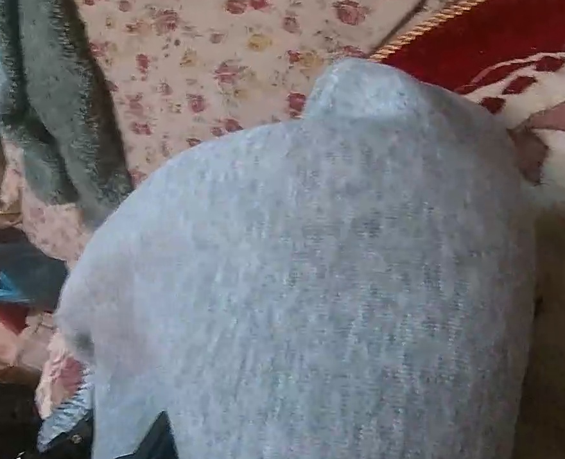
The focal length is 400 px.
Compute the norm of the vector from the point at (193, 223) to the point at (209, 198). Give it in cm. 0.8 cm
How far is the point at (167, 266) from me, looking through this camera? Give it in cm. 10.6 cm
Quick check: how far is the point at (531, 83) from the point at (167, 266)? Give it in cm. 23.0 cm
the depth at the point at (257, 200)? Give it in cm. 9.7 cm
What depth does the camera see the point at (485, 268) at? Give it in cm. 8.3 cm
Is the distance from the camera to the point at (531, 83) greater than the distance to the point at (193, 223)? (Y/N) Y
